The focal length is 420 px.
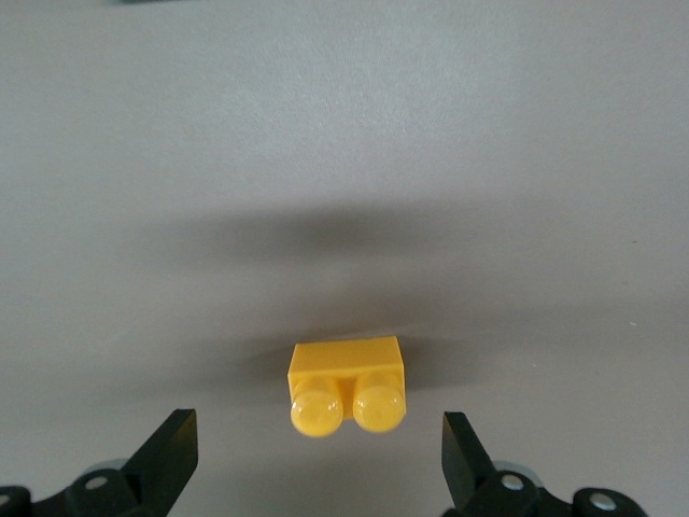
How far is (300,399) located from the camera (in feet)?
0.695

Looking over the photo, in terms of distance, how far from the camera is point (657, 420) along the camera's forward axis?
27.5 centimetres

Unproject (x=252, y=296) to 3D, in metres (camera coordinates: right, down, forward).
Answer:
(-0.057, 0.020, 0.248)

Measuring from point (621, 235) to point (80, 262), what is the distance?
318 millimetres

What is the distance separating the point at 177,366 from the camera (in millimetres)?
258

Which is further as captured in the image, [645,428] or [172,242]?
[645,428]

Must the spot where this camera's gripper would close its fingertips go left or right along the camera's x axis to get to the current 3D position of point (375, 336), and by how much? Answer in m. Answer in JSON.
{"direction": "right", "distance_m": 0.027}

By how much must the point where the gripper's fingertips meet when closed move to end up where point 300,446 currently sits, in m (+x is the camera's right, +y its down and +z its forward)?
(-0.021, 0.059, 0.110)

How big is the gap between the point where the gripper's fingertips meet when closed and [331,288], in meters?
0.096

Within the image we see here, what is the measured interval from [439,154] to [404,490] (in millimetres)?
223

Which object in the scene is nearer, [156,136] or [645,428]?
[156,136]

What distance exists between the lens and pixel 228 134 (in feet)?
0.740

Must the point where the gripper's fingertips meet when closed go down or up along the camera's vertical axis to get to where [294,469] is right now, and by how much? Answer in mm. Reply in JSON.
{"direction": "down", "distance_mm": 76}

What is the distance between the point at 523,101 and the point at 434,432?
20.8 cm

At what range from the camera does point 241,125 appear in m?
0.225

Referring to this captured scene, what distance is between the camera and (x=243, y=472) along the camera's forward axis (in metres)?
0.278

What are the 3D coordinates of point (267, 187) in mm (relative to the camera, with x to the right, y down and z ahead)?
(-45, -42, 233)

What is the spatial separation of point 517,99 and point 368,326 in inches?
6.01

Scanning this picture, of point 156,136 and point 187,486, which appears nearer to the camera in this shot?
point 156,136

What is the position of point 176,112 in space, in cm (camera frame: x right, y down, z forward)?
(-9.2, -8.1, 22.2)

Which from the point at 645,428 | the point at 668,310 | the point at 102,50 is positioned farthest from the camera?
the point at 645,428

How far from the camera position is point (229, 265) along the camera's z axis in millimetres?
243

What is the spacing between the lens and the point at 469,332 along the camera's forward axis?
0.257m

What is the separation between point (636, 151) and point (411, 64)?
0.446 ft

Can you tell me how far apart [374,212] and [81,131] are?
165 millimetres

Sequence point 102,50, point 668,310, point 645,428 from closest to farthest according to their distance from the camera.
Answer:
point 102,50, point 668,310, point 645,428

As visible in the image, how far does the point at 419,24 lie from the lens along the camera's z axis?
0.214 metres
